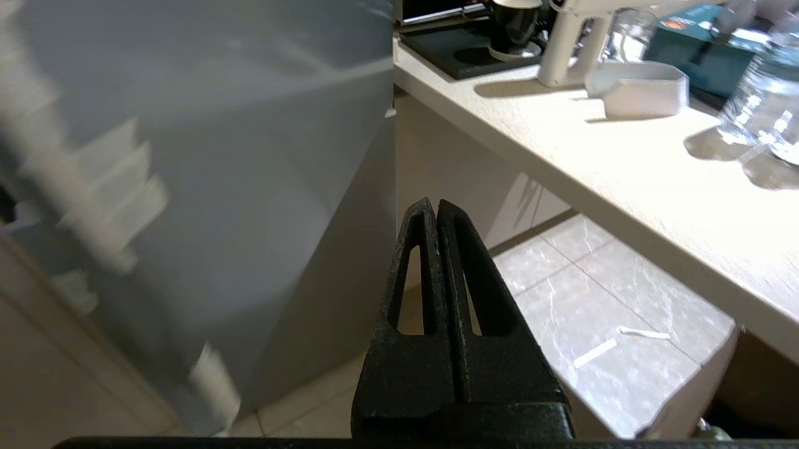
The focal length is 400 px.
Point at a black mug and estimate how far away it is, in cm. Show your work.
Position in the image: (509, 44)
Edges: (491, 29), (535, 29)
Span in the image = 535 - 491 = 44 px
Real span ≈ 8.4 cm
Distance = focal length * real span / span in the image = 400 * 8.4 / 44 = 76.4 cm
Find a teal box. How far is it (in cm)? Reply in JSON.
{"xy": [681, 36], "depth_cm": 68.5}
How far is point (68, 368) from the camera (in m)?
0.817
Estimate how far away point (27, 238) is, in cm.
55.6
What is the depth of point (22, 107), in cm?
46.8
